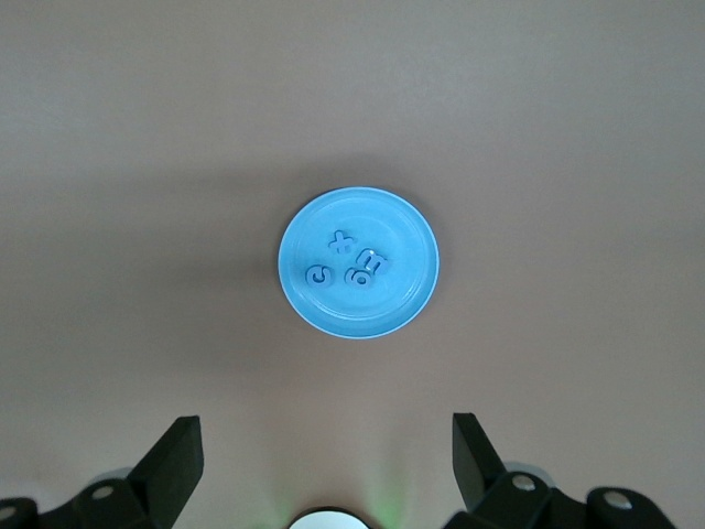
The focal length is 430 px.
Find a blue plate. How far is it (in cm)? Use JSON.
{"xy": [358, 252], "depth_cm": 53.8}
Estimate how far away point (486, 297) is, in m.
0.563
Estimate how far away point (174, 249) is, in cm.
53.9
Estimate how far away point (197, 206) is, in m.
0.522
